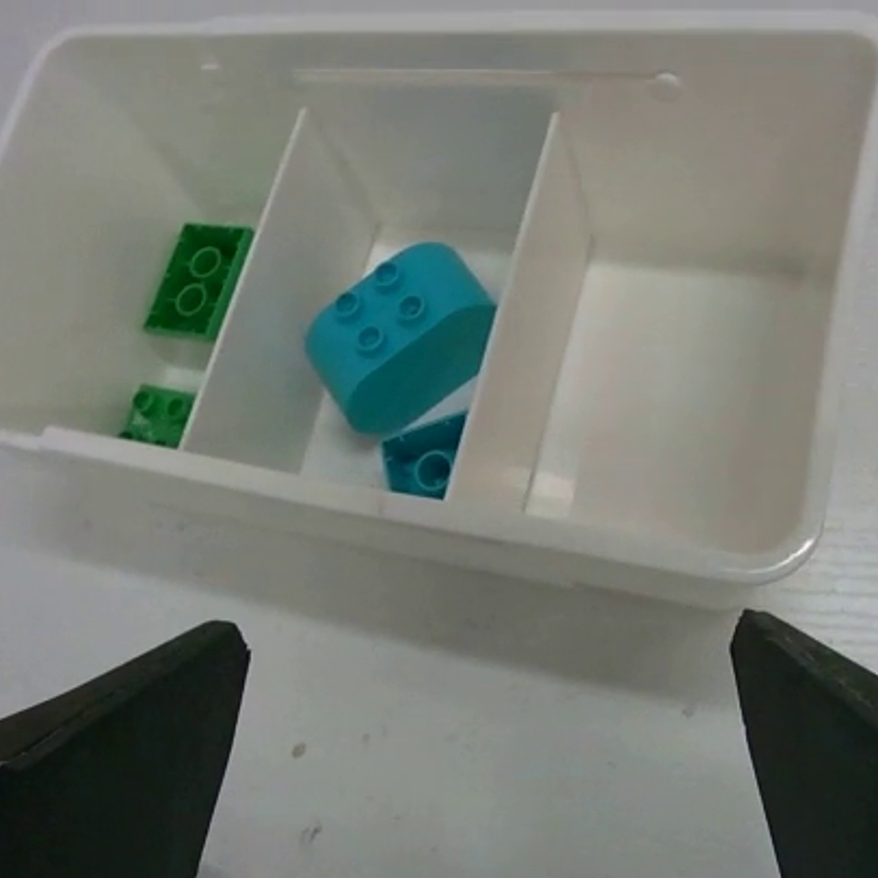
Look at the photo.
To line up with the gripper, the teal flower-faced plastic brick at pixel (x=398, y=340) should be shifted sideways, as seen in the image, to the right.
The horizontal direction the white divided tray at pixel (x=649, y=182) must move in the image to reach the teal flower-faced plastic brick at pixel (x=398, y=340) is left.
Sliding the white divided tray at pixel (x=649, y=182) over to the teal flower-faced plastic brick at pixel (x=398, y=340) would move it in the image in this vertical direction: down.
